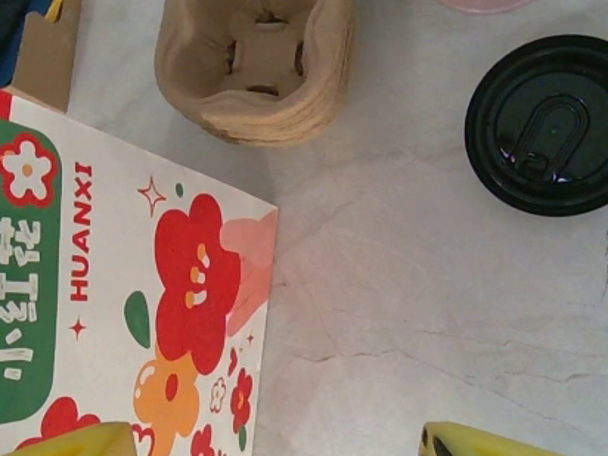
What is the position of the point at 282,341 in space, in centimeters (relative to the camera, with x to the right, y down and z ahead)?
(-1.4, 7.3, 37.3)

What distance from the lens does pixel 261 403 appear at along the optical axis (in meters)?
0.371

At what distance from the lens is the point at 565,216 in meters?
0.303

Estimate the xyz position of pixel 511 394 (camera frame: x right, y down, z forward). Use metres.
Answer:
(0.114, 0.092, 0.326)

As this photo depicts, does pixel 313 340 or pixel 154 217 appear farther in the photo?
pixel 313 340

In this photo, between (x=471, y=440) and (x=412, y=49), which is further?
(x=412, y=49)

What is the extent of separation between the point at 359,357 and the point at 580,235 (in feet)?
0.470

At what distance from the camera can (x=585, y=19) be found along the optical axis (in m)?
0.346

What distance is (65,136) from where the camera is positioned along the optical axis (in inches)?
7.89

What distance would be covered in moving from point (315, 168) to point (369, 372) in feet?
0.441

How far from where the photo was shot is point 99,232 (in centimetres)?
21.4

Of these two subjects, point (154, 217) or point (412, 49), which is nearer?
point (154, 217)

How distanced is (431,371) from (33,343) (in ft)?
0.761

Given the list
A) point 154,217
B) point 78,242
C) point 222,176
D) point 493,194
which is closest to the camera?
point 78,242

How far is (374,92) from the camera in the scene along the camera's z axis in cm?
38.0

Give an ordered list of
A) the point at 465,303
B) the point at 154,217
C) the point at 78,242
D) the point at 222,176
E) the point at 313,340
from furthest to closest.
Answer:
the point at 222,176, the point at 313,340, the point at 465,303, the point at 154,217, the point at 78,242

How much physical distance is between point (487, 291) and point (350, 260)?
8.3cm

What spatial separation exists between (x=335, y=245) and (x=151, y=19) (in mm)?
236

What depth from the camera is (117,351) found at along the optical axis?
221 mm

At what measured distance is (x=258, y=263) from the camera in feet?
1.180

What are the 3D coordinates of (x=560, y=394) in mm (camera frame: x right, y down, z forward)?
(138, 90, 319)

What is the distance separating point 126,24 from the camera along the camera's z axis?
0.455m

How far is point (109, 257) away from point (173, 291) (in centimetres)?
4.8
